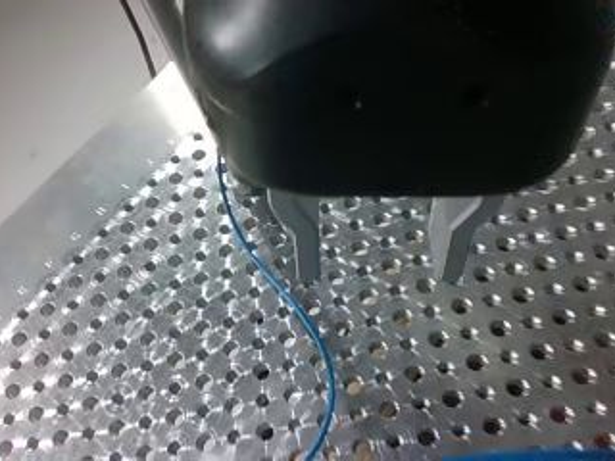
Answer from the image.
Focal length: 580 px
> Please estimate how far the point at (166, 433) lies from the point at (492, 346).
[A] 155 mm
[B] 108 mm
[A]
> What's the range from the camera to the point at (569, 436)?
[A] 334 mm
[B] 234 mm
[B]
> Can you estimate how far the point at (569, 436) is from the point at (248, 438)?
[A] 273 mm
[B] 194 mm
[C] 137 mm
[C]
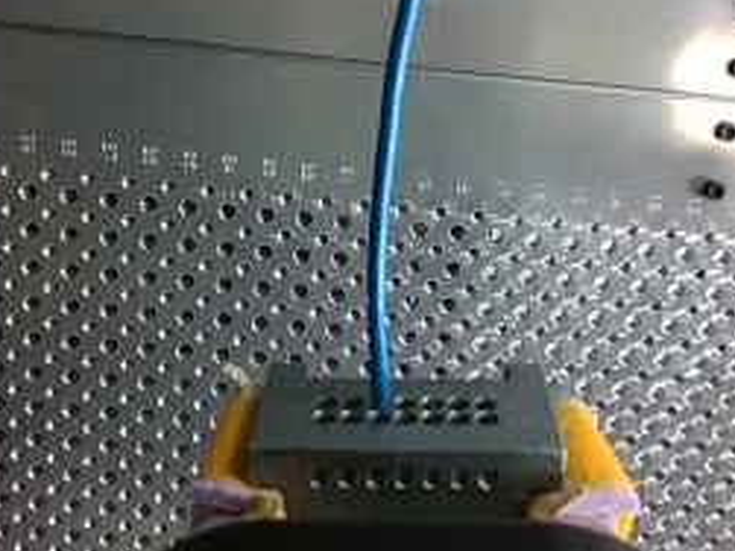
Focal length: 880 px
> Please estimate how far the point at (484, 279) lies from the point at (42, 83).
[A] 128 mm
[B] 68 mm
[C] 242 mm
[C]
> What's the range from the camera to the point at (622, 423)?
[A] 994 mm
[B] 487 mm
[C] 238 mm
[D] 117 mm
[B]
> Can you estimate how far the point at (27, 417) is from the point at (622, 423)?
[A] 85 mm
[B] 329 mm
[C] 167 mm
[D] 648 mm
[B]
